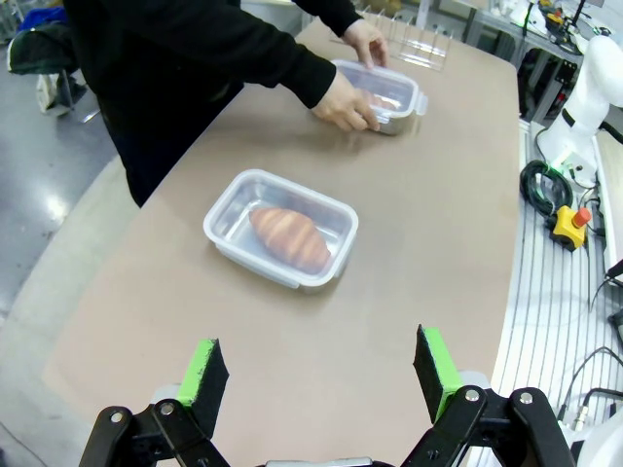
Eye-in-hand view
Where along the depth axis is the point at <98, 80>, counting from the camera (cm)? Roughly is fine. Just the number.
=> 48
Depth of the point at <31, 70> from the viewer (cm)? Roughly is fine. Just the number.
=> 138
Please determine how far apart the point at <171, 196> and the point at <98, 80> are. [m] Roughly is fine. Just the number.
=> 0.25
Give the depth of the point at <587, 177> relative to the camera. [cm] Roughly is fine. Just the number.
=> 77
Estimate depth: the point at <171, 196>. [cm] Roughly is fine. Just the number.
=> 56
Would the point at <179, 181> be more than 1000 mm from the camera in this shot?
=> No.
